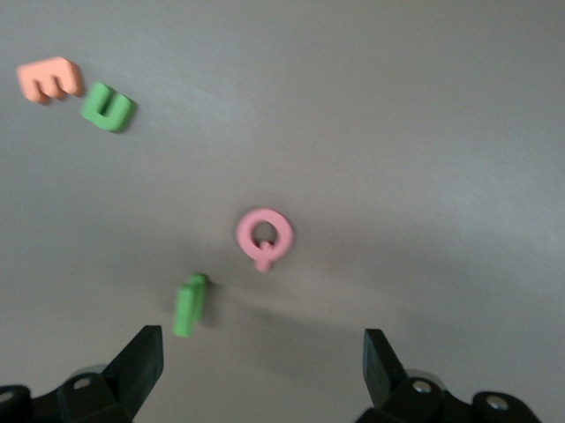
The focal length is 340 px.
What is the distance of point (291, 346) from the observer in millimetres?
230

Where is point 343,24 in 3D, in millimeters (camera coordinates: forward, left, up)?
(202, -35, 114)

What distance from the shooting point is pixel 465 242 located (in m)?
0.219

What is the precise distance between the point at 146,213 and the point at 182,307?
66 mm

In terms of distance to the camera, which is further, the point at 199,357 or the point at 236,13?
the point at 199,357

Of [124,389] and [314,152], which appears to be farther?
[314,152]

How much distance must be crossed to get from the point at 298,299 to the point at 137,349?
118 mm

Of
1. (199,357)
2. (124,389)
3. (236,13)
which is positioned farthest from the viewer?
(199,357)

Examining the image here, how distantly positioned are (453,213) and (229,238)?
14.3 cm

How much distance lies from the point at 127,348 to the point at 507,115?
23.9 centimetres

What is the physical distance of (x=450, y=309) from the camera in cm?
22.5

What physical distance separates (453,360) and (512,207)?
0.109 meters

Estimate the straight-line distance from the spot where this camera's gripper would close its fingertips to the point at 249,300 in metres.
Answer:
0.064

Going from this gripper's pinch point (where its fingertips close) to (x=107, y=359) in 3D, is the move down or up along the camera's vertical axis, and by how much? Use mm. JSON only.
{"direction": "down", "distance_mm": 38}

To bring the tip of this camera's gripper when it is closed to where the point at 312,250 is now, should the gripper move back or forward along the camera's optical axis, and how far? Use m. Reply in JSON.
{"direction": "forward", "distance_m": 0.057}

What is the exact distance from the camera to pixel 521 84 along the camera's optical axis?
0.675 ft

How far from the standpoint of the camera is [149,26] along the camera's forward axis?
20.4 centimetres

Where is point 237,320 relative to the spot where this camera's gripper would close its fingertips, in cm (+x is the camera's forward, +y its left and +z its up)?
(6.4, 2.2, -0.8)

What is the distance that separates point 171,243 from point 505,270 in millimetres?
218

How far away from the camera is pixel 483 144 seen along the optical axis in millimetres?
211

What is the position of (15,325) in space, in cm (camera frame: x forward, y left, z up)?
(23.1, 18.4, -7.5)

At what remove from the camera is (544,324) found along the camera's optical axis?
22.6cm

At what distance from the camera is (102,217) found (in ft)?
0.722

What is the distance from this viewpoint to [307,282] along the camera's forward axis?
0.224 metres

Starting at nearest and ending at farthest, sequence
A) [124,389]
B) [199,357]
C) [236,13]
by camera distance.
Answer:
[124,389], [236,13], [199,357]

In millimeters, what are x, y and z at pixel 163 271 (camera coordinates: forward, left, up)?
(224, 80, -37)
